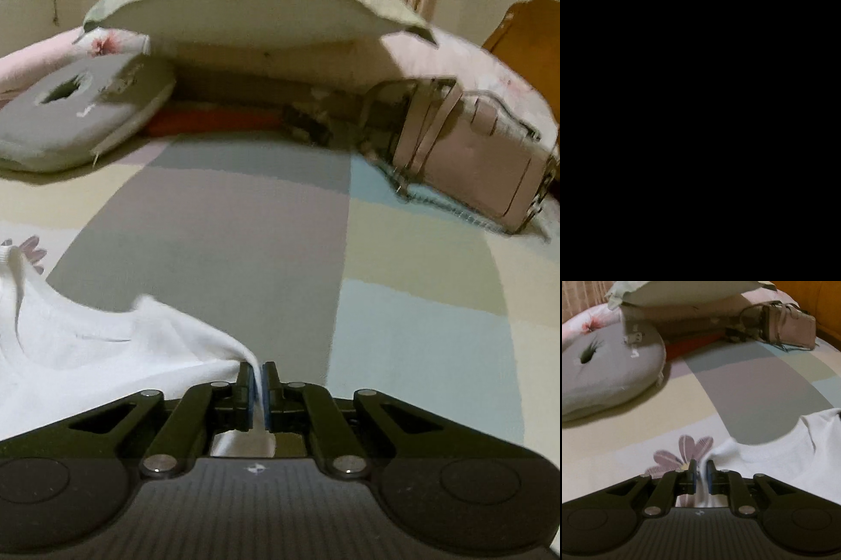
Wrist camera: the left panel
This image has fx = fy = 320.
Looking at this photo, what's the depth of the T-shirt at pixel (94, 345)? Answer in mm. 180 mm
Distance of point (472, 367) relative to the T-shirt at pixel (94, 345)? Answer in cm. 27.2 cm
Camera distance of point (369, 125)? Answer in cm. 44.9 cm
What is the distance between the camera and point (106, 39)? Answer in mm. 417 mm
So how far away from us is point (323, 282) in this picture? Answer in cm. 25.0 cm
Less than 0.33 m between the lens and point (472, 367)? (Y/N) Y
